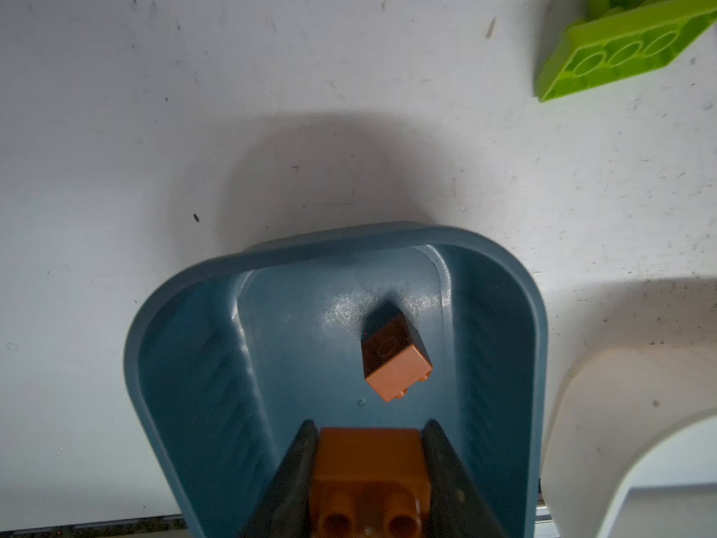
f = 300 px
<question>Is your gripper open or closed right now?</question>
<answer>My gripper is closed around an orange-brown block.</answer>
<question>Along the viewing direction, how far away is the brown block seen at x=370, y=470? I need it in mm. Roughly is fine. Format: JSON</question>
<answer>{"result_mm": 79}</answer>
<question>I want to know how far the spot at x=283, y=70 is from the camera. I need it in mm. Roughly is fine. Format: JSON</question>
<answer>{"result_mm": 141}</answer>
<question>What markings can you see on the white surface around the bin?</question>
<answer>The white surface has small dark specks and scuff marks scattered over it.</answer>
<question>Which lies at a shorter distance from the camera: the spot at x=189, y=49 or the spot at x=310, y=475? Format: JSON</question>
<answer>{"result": "spot at x=310, y=475"}</answer>
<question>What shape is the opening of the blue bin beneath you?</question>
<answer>It is roughly square with rounded corners.</answer>
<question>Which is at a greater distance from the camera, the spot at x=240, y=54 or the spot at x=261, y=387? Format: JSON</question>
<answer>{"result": "spot at x=261, y=387"}</answer>
